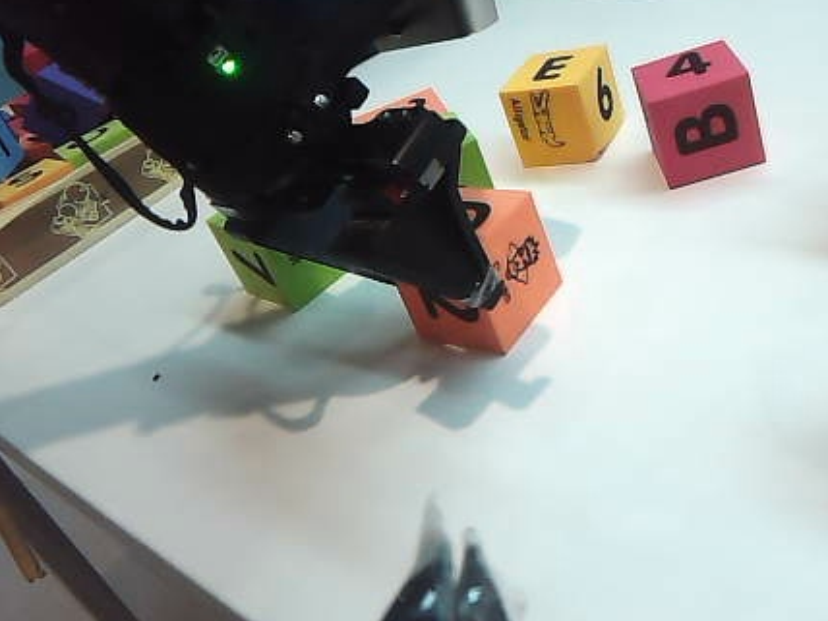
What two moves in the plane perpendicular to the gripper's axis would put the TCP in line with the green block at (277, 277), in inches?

left by 5.1 / down by 7.0

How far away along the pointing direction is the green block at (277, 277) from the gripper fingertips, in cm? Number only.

30.1

